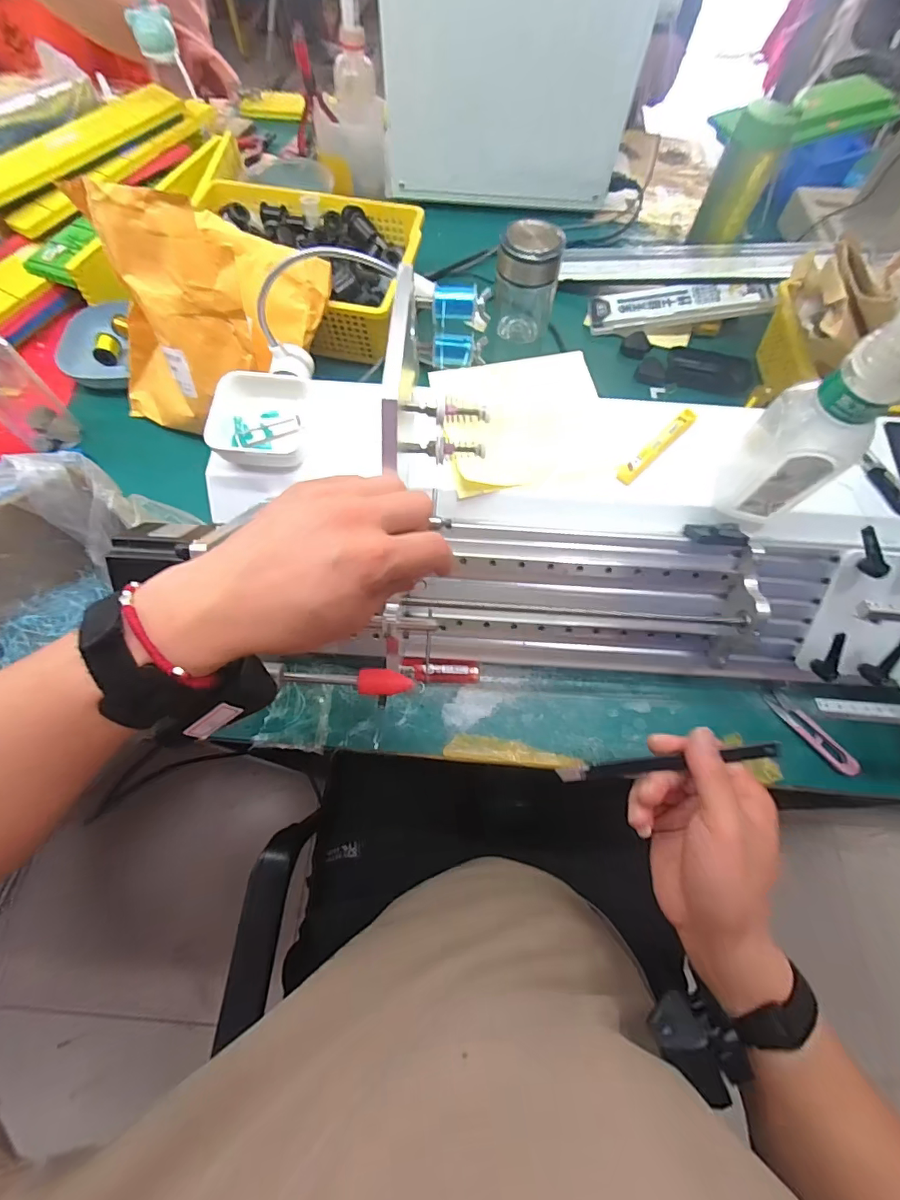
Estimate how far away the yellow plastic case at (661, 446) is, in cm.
43.1
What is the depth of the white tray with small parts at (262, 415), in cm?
41.9
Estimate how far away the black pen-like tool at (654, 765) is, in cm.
34.0
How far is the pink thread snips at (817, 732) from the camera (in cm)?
46.9
